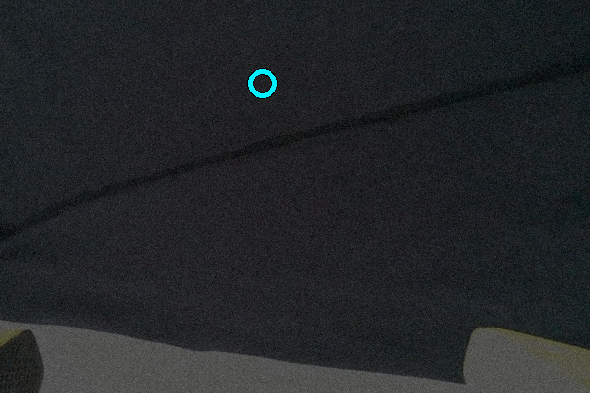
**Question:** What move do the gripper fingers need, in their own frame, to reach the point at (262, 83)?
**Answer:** right: 0.6cm, up: 2.5cm, forward: 14.5cm

